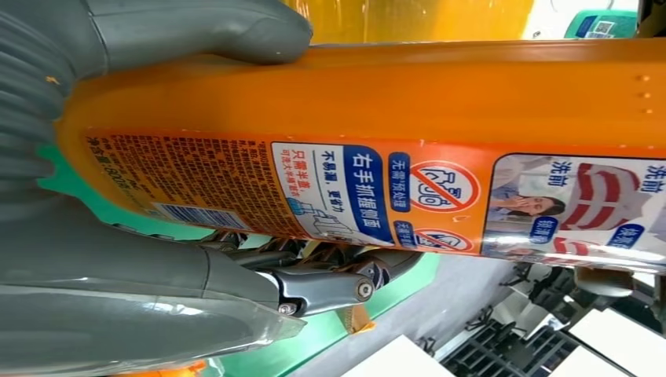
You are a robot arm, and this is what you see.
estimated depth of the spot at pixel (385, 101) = 4 inches
